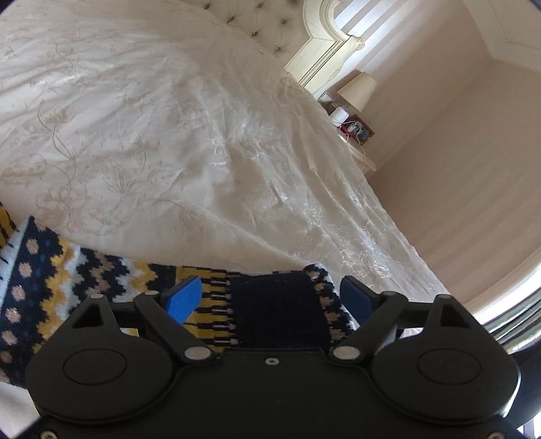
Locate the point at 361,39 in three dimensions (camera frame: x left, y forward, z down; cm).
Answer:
(-55.2, 120.6, -115.4)

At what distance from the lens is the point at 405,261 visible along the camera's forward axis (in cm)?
38.2

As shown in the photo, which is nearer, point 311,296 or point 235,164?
point 311,296

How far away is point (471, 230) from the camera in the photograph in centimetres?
117.2

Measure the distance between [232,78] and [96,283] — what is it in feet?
2.501

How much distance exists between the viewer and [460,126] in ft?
4.587

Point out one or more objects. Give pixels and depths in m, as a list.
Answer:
- pale wall (456, 152): 1.390 m
- tufted headboard (266, 30): 1.109 m
- lamp (358, 91): 1.375 m

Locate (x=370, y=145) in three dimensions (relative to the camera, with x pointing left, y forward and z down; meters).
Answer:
(-0.711, 1.695, -0.572)

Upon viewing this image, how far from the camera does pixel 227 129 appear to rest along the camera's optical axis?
0.467 metres

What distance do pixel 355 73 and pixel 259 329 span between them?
172.7cm

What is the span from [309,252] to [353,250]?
2.88 inches

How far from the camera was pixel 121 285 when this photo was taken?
16.3cm

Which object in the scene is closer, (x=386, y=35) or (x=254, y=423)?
(x=254, y=423)

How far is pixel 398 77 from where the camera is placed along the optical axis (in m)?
1.398

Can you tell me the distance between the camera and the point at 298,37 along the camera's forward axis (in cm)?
116.4

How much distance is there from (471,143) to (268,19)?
1539 mm

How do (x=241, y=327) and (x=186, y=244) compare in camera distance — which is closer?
(x=241, y=327)

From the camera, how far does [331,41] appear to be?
1.197m
